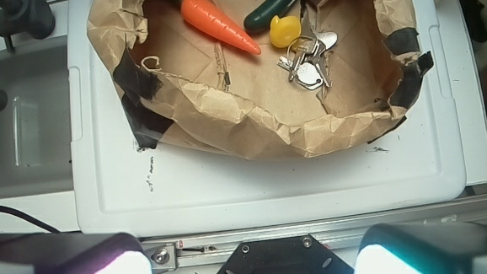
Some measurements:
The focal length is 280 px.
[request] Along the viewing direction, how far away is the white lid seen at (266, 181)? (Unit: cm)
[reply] 29.7 centimeters
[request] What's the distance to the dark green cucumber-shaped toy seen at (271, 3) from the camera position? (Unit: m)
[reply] 0.287 meters
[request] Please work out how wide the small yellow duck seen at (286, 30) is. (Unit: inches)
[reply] 1.3 inches
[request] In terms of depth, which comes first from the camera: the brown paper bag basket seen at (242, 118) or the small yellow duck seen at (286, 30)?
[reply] the brown paper bag basket
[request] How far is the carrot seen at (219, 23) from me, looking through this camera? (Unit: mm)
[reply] 284 millimeters
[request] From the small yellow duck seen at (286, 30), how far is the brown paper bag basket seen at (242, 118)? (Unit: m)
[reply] 0.143 meters
